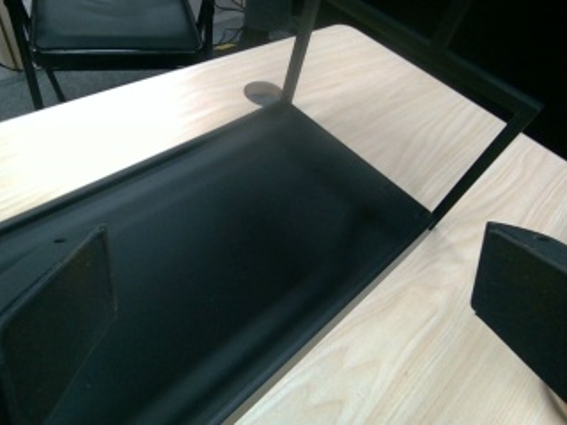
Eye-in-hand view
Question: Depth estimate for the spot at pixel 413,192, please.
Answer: It's 369 millimetres away.

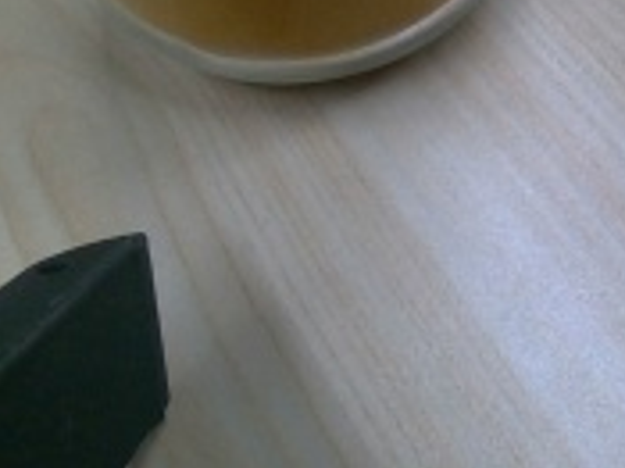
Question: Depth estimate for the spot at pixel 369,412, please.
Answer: It's 113 millimetres away.

